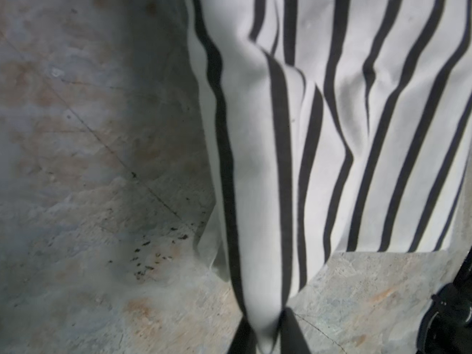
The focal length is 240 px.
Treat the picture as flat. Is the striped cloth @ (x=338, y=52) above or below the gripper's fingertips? In the picture, the striped cloth @ (x=338, y=52) is above the gripper's fingertips.
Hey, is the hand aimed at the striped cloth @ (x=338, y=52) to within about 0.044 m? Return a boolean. false
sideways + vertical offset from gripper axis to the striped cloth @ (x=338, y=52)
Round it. Go 3 cm to the right and 9 cm up.
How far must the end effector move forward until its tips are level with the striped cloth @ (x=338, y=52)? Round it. The striped cloth @ (x=338, y=52) is 6 cm ahead.
